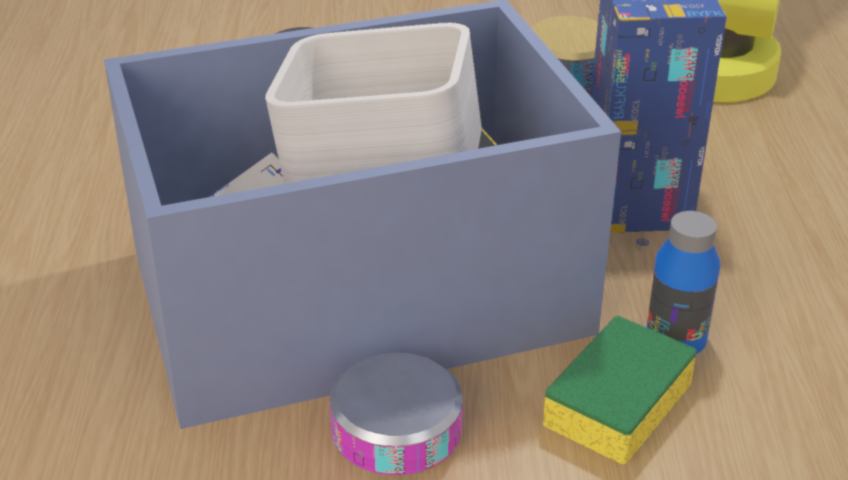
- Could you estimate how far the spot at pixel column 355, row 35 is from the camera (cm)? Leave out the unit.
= 90.3
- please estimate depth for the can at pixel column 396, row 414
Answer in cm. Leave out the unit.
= 79.6
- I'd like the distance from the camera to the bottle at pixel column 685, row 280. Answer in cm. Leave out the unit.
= 85.2
